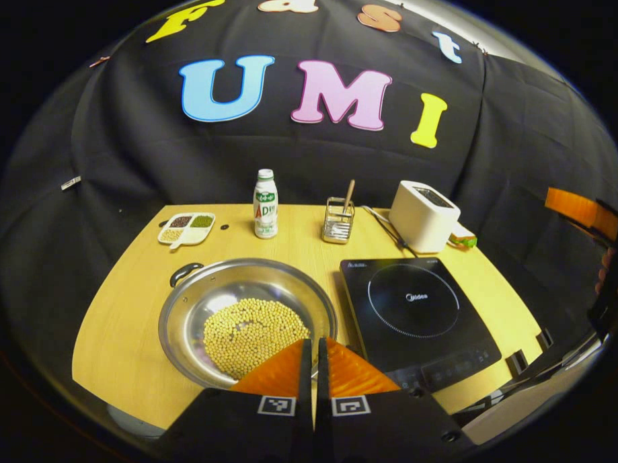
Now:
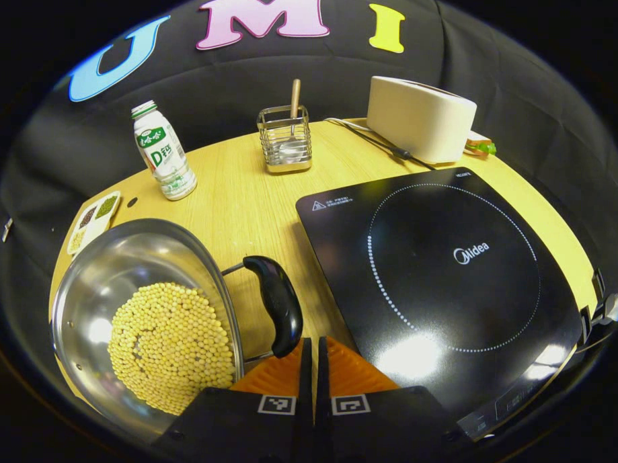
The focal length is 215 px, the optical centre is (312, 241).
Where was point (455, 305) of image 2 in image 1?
[398, 314]
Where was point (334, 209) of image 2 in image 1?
[356, 268]
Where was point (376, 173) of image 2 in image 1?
[384, 253]
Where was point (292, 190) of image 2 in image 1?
[334, 253]
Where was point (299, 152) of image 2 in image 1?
[343, 233]
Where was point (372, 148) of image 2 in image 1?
[386, 236]
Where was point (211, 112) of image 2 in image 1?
[290, 181]
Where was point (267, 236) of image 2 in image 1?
[319, 274]
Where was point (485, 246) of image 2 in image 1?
[424, 295]
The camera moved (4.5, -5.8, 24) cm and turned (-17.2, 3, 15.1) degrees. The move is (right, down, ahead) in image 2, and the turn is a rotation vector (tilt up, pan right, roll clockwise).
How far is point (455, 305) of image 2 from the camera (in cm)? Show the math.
In image 1: (398, 314)
Lens distortion: too large to triangulate
Depth ≈ 13.1 cm
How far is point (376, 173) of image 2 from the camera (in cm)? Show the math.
In image 1: (384, 253)
Lens distortion: too large to triangulate
Depth ≈ 31.1 cm
